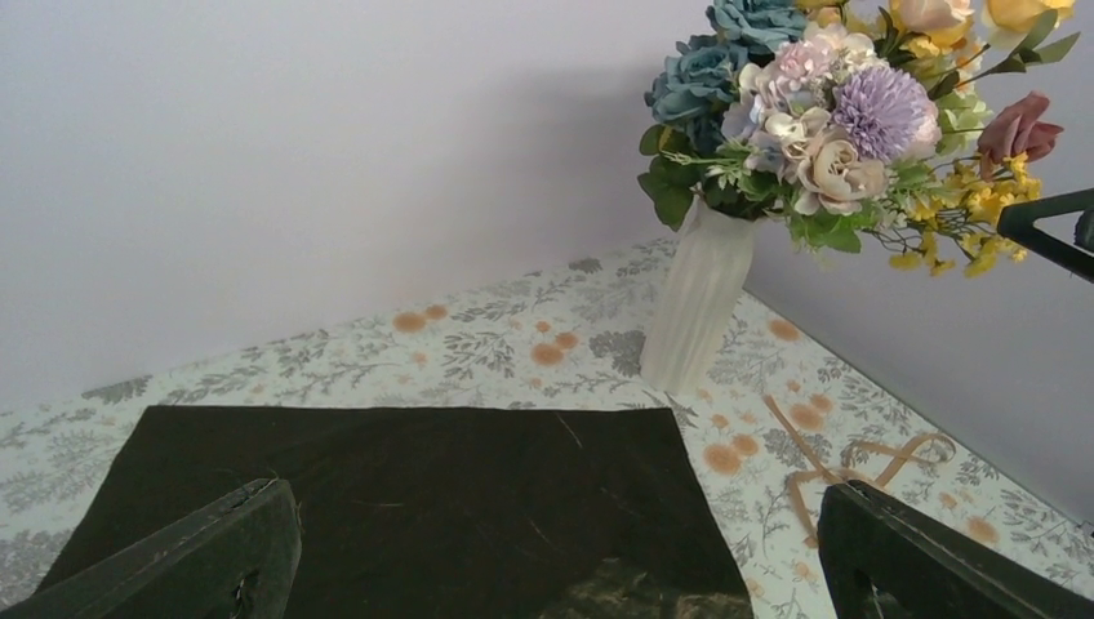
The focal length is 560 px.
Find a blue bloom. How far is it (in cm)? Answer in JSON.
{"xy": [761, 25], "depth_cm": 41.8}
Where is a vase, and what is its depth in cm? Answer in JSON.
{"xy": [712, 261], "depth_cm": 56.2}
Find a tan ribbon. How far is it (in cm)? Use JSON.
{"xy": [902, 454], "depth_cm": 65.1}
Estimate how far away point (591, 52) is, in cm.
67.4
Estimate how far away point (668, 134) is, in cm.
49.4
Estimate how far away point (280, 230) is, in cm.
58.3
